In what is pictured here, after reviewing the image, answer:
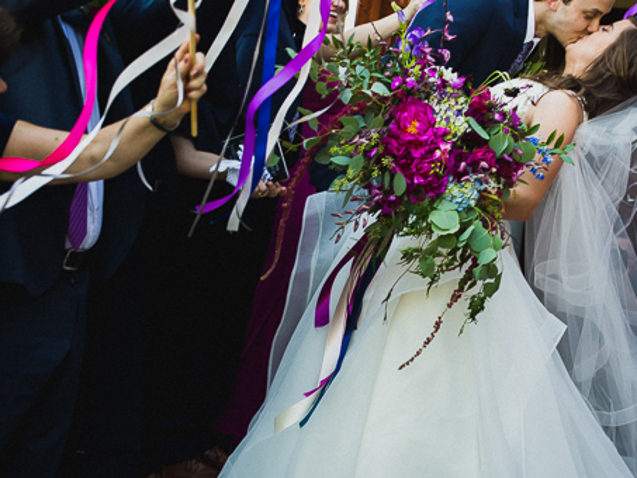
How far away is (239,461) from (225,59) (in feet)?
3.76

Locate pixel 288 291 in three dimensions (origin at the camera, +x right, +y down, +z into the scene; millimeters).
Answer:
(-91, 165, 2883)

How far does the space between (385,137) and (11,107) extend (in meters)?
0.89

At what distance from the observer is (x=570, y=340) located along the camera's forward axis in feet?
9.29

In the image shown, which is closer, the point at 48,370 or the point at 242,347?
the point at 48,370

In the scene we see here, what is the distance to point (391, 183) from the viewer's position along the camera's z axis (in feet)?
7.50

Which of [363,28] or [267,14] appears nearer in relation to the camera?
[267,14]

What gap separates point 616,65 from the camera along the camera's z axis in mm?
2732

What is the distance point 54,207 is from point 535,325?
4.29 ft

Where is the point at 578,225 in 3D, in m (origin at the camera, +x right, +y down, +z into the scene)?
(0.78, -0.04, 2.73)

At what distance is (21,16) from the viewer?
211 centimetres

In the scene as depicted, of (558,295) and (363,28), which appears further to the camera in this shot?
(363,28)

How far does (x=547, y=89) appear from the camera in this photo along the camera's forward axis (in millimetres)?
2637

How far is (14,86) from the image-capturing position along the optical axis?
7.27 feet

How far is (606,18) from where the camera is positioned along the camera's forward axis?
8.61 meters

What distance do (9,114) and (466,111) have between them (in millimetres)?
1103

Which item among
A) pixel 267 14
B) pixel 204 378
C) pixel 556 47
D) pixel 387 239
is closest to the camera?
pixel 267 14

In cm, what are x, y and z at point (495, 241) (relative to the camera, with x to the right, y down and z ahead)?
(44, 1, 224)

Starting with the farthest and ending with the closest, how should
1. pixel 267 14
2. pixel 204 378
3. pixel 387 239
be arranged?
1. pixel 204 378
2. pixel 387 239
3. pixel 267 14

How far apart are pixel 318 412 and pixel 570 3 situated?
67.7 inches

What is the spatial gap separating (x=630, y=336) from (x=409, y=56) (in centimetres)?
116

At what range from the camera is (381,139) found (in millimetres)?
2302

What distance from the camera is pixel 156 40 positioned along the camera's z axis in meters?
2.55
